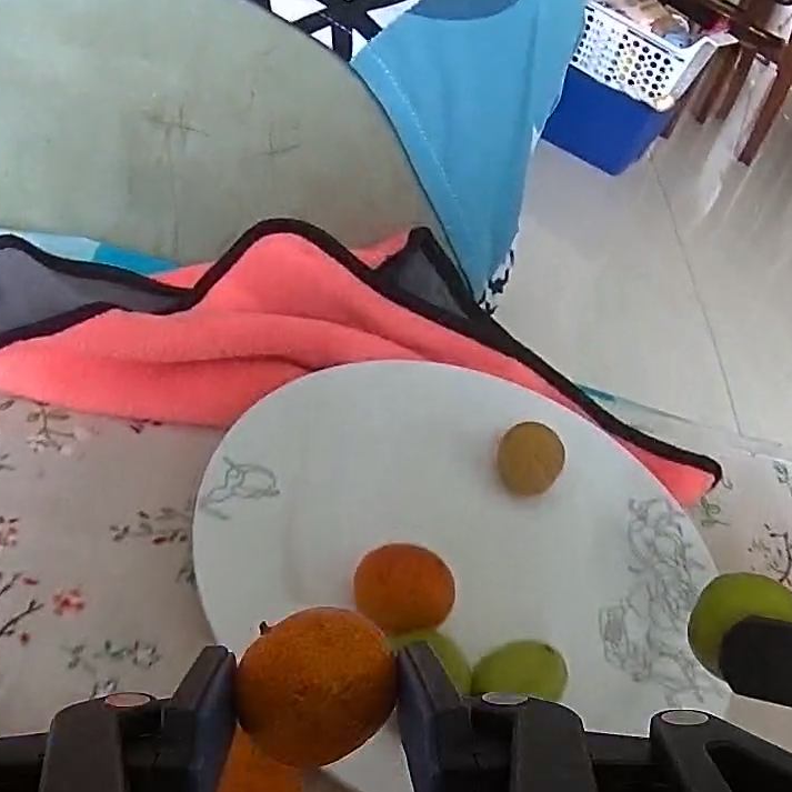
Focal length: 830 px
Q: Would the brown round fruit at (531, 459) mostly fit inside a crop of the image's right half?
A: yes
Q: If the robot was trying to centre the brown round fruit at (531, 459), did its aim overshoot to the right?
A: no
